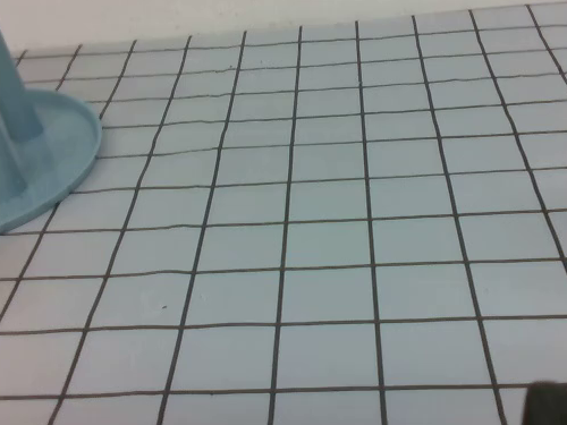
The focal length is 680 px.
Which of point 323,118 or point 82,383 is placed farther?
point 323,118

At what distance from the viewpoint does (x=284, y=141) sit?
41.9cm

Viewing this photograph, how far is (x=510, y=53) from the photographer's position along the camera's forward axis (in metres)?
0.481

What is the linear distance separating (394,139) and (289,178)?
70 mm

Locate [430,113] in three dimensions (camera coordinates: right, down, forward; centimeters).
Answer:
(9.2, -6.2, 43.0)

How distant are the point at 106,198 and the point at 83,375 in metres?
0.123

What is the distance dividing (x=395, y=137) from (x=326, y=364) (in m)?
0.175

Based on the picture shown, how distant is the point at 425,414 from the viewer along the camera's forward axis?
0.263 meters

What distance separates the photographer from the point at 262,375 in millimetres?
282

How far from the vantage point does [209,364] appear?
28.9 cm

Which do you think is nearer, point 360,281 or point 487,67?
point 360,281

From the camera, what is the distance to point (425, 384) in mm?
274

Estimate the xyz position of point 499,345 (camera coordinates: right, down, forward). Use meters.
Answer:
(0.091, 0.056, 0.286)

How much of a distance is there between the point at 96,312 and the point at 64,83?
233 mm

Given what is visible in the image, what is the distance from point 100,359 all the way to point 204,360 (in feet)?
0.150

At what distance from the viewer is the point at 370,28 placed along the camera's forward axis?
0.526 meters

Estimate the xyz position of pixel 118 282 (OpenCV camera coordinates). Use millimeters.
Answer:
(-80, 34, 332)

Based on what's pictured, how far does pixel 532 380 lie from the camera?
0.272m

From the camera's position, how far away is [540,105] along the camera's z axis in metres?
0.428

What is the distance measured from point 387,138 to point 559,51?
0.524 ft
